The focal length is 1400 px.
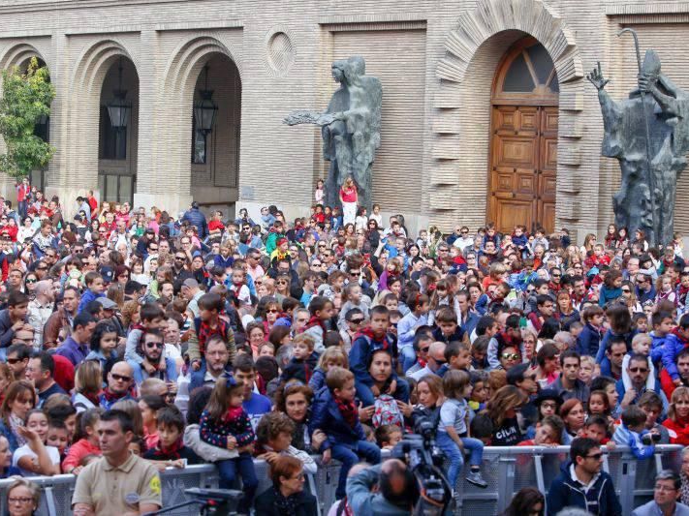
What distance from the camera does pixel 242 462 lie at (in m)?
8.41

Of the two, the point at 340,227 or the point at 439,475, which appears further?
the point at 340,227

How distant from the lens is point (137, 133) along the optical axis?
3981 centimetres

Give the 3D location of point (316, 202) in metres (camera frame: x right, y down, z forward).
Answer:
(-0.58, -1.13, 28.65)

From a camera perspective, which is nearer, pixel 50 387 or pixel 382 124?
pixel 50 387

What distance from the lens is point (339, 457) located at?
8.88 m

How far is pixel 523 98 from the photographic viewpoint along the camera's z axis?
26.8 metres

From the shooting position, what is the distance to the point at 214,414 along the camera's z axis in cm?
840

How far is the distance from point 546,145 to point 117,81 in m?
16.8

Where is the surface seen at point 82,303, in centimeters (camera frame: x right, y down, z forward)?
(-257, 45, 1373)

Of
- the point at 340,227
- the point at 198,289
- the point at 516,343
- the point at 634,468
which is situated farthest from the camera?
the point at 340,227

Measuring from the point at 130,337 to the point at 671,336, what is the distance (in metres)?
4.54

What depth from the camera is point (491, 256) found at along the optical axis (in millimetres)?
20421

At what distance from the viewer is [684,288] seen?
1659 cm

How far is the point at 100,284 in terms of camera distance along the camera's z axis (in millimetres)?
14281

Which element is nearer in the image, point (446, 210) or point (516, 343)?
point (516, 343)

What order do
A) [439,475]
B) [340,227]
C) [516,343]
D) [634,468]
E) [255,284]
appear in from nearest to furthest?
[439,475], [634,468], [516,343], [255,284], [340,227]

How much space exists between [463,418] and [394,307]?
478cm

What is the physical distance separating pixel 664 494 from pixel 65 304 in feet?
20.6

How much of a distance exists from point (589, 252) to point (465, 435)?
12.1m

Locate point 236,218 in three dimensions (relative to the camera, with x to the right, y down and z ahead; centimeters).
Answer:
(-228, -84, 2967)

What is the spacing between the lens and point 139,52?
3400 centimetres

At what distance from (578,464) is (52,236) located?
15.1 meters
